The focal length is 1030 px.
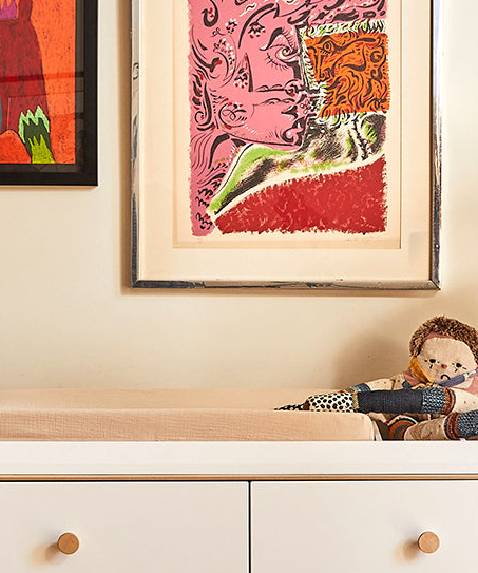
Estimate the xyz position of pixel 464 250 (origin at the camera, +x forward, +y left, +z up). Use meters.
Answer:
(2.27, -0.50, 0.08)

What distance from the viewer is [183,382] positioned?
7.38ft

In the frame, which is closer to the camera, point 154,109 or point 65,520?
point 65,520

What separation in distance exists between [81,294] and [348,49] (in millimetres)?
783

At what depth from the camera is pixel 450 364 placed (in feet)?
6.70

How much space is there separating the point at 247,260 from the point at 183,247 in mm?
142

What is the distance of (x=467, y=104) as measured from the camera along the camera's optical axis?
2.28m

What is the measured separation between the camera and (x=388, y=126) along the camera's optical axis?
89.1 inches

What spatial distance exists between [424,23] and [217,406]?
945 mm

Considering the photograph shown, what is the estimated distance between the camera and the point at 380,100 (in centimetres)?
226

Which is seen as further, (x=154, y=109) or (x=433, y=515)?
(x=154, y=109)

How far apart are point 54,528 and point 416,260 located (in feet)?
3.22

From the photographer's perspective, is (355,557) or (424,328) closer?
(355,557)

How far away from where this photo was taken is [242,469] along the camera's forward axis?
5.83 feet

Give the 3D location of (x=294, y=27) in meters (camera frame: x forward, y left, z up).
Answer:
(2.27, -0.12, 0.55)

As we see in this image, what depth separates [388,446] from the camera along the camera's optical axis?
1785 mm

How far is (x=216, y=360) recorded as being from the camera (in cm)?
225

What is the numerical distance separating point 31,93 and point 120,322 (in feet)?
1.72

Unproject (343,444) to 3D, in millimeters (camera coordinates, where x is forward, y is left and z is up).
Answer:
(1785, -184, -278)

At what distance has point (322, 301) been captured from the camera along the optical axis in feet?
7.42

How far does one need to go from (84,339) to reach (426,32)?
992mm
